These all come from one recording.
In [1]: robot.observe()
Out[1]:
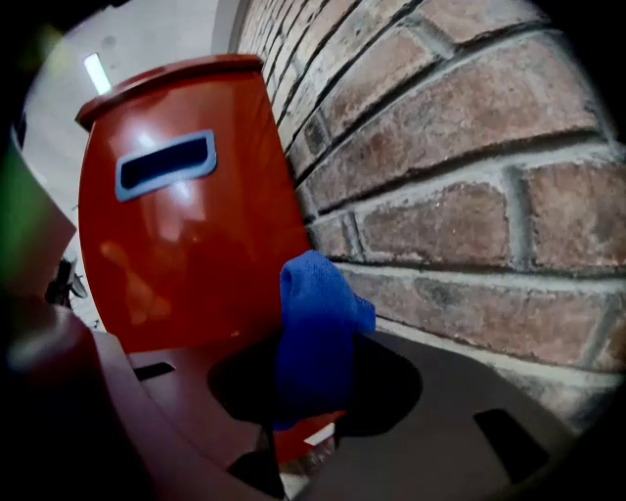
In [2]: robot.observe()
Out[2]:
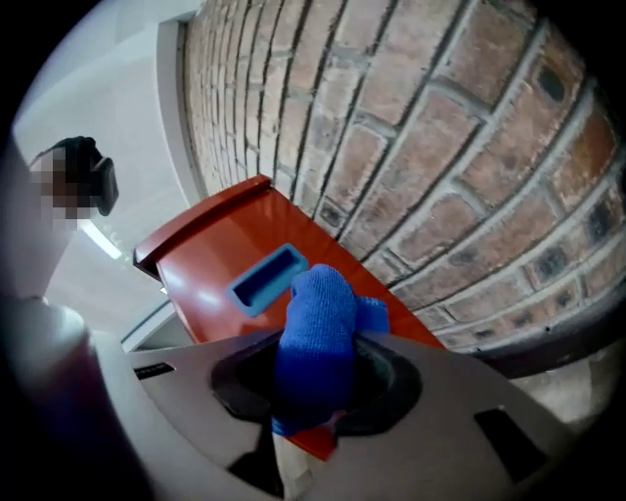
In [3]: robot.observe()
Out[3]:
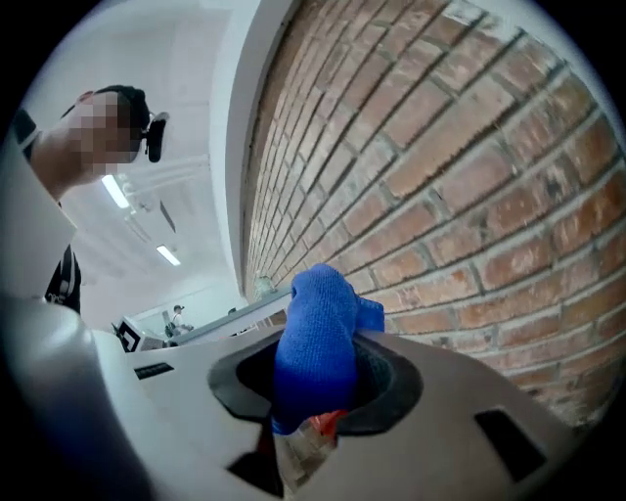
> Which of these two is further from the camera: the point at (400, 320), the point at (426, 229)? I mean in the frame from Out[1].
Farther: the point at (400, 320)
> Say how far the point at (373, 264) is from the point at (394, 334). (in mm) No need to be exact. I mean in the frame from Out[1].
My estimate is 74 mm.
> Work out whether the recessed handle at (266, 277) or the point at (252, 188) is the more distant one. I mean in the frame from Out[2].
The point at (252, 188) is further away.
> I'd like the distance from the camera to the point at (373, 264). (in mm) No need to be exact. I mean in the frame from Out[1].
Roughly 129 mm from the viewpoint.
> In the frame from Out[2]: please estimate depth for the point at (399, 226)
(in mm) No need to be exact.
The point at (399, 226) sits about 165 mm away.
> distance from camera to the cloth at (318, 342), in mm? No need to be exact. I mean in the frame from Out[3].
The depth is 66 mm.
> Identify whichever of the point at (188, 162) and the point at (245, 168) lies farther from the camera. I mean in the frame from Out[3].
Probably the point at (188, 162).
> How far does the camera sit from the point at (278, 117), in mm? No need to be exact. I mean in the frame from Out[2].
I'd estimate 185 mm.
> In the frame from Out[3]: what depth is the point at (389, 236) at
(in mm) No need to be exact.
251 mm or so.
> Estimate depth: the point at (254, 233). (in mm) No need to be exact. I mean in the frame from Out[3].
Depth: 986 mm.
